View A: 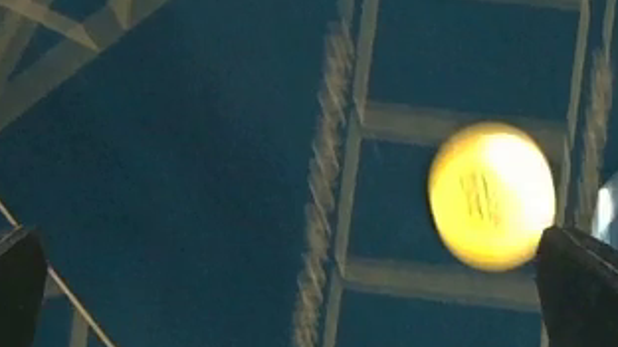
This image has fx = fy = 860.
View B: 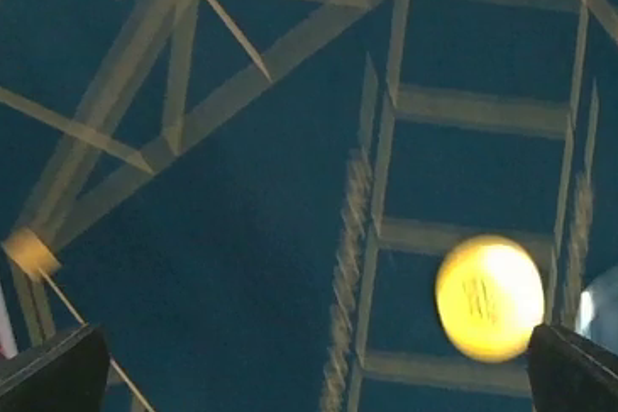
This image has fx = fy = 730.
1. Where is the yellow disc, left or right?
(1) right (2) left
1
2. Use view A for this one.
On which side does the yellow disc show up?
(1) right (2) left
1
